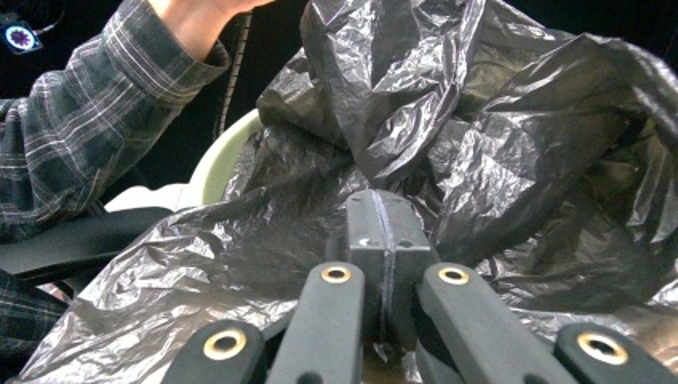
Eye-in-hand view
sensor-to-spot at (346, 308) distance - 6.2 cm
the spot at (386, 303) camera distance - 8.1 cm
sensor-to-spot at (117, 221) distance - 41.8 cm
depth separation the spot at (408, 284) to the spot at (56, 63) - 94.8 cm
depth reading for the spot at (422, 324) - 7.5 cm
